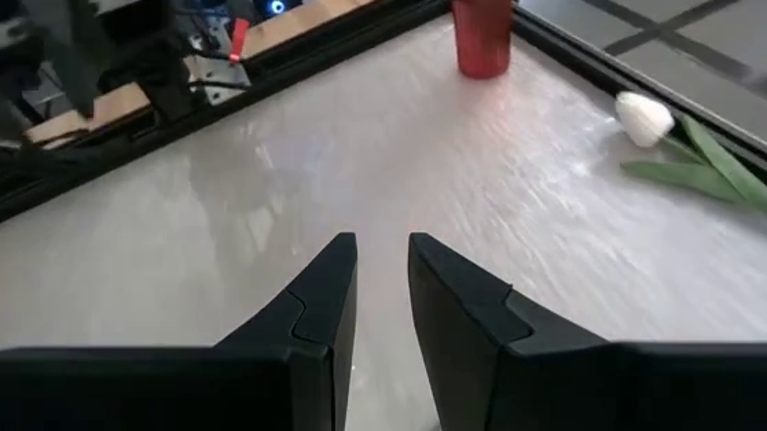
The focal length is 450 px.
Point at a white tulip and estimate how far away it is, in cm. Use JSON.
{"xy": [643, 114], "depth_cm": 32.9}
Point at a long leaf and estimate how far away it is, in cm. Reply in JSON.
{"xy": [692, 176], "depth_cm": 30.6}
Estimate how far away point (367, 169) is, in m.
0.41
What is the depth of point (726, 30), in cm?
155.3
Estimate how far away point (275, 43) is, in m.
0.60
